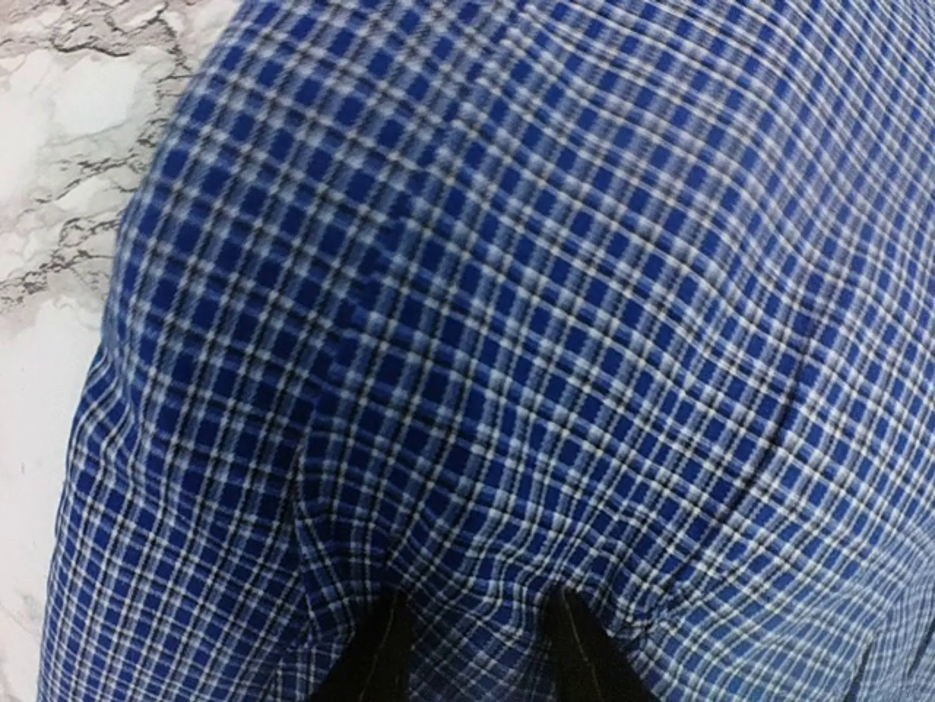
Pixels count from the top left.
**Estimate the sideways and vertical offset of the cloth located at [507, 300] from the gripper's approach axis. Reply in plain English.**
In gripper coordinates, pointing the fingers straight at the cloth located at [507, 300] calls for a shift of 4 mm to the right and 61 mm up.

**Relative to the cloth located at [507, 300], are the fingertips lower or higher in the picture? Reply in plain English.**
The fingertips are lower in the picture.

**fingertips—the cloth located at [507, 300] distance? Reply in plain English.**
The distance separating the cloth located at [507, 300] from the fingertips is 64 mm.

